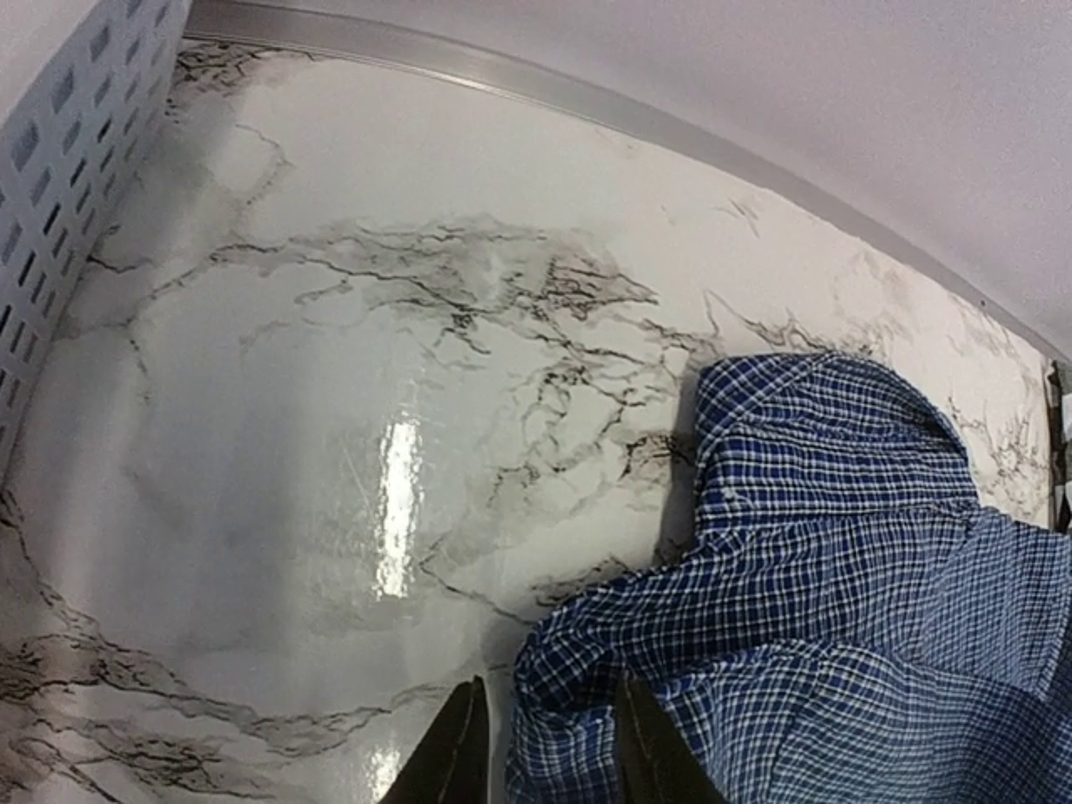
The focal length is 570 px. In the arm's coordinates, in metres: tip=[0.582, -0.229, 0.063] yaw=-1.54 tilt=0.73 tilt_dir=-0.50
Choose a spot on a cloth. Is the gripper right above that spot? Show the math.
Cloth: at (855, 640)
Going straight down, the gripper lands at: (470, 647)
Gap right in the image ≈ 0.145 m
Gap up in the image ≈ -0.019 m
Image right, in the arm's axes = (cos(yaw), sin(yaw)) = (cos(-1.54), sin(-1.54)) = (0.031, -1.000)
Image up, in the arm's axes = (-sin(yaw), cos(yaw)) = (1.000, 0.031)
Move = gap right × image right + gap up × image up = 0.145 × (0.031, -1.000) + (-0.019) × (1.000, 0.031) = (-0.015, -0.146) m
New position = tip + move = (0.582, -0.229) + (-0.015, -0.146) = (0.567, -0.375) m
Length of the move = √((-0.015)² + (-0.146)²) = 0.147 m
Lined up (within 0.02 m)? 0.147 ≥ 0.02, so no
